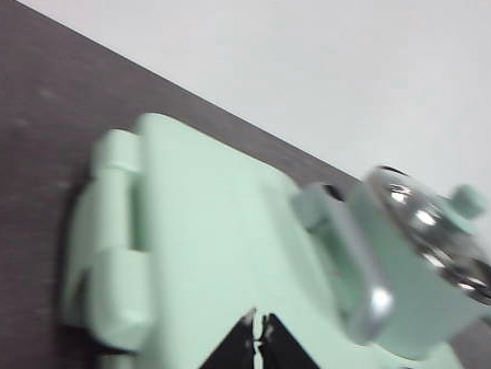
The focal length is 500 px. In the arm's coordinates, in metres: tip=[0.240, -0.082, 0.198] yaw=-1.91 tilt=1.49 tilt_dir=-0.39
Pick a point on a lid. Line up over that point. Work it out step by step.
Lid: at (451, 227)
Going straight down, the gripper lands: below the picture
Offset right in the picture ≈ 0.202 m
Offset up in the picture ≈ 0.278 m
Picture right, in the arm's axes = (cos(yaw), sin(yaw)) = (cos(-1.91), sin(-1.91)) = (-0.333, -0.943)
Picture up, in the arm's axes = (-sin(yaw), cos(yaw)) = (0.943, -0.333)
Move = offset right * picture right + offset up * picture up = 0.202 * (-0.333, -0.943) + 0.278 * (0.943, -0.333) = (0.195, -0.283) m
Target = tip + move = (0.240, -0.082) + (0.195, -0.283) = (0.435, -0.365) m
Length of the move = sqrt(0.195^2 + (-0.283)^2) = 0.344 m
Lined up already (within 0.02 m)? 0.344 >= 0.02, so no
